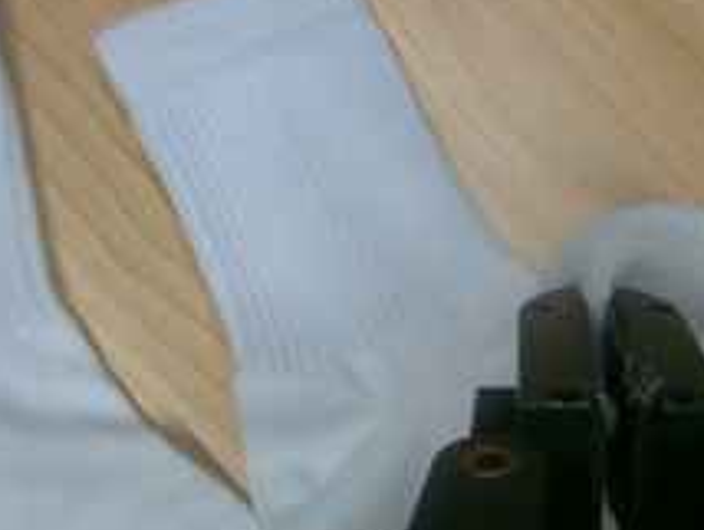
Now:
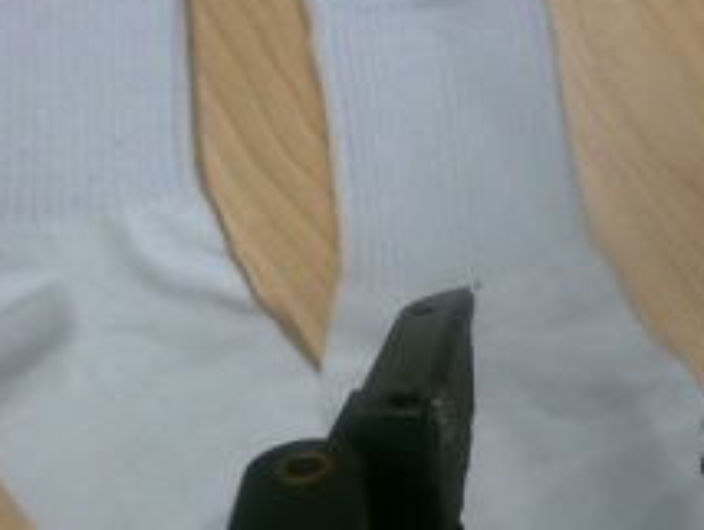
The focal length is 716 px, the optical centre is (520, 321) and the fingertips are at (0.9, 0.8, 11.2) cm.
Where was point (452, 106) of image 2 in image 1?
[308, 153]
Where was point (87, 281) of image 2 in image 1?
out of view
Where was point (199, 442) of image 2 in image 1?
out of view
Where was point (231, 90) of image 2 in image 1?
[83, 191]
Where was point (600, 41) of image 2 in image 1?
[480, 65]
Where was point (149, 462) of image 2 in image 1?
out of view
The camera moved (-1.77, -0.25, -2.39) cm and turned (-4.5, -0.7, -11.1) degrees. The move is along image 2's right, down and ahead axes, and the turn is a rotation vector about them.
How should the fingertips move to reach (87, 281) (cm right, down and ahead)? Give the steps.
Same point in image 1: out of view, so can't triangulate
Estimated depth ≈ 18.7 cm
Right of the camera = (x - centre x) * depth / focal length = (87 - 520) * 18.7 / 716 = -11.3 cm
Down from the camera = (y - centre y) * depth / focal length = (281 - 321) * 18.7 / 716 = -1.0 cm
From the fingertips = (right, down, depth) - fingertips = (-11.3, -1.0, 18.7) - (0.9, 0.8, 11.2) = (-12.2, -1.8, 7.5) cm
Between the fingers? no
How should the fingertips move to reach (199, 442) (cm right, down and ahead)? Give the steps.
Same point in image 1: out of view, so can't triangulate
Estimated depth ≈ 18.9 cm
Right of the camera = (x - centre x) * depth / focal length = (199 - 520) * 18.9 / 716 = -8.5 cm
Down from the camera = (y - centre y) * depth / focal length = (442 - 321) * 18.9 / 716 = 3.2 cm
From the fingertips = (right, down, depth) - fingertips = (-8.5, 3.2, 18.9) - (0.9, 0.8, 11.2) = (-9.4, 2.4, 7.7) cm
Between the fingers? no
